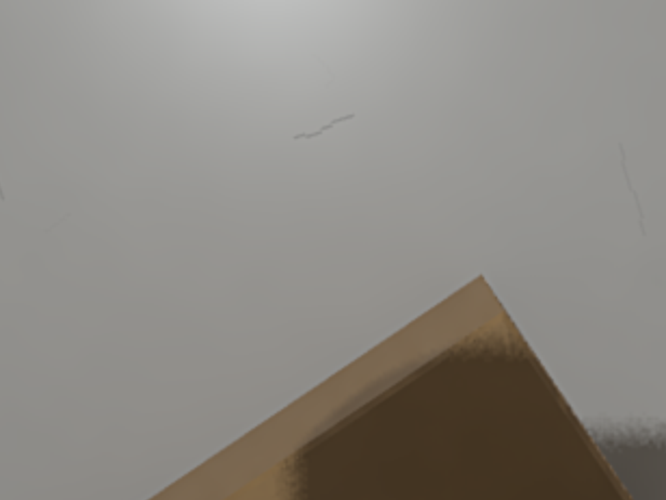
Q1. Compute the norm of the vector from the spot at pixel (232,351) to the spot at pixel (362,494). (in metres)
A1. It's about 0.057m.

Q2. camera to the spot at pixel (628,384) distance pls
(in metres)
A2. The camera is 0.137m from the spot at pixel (628,384).

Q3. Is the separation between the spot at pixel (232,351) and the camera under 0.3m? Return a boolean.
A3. true

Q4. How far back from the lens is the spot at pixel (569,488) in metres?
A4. It's about 0.086m away.

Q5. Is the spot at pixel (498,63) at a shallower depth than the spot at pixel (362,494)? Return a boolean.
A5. false

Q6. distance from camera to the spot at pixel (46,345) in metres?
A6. The camera is 0.144m from the spot at pixel (46,345).

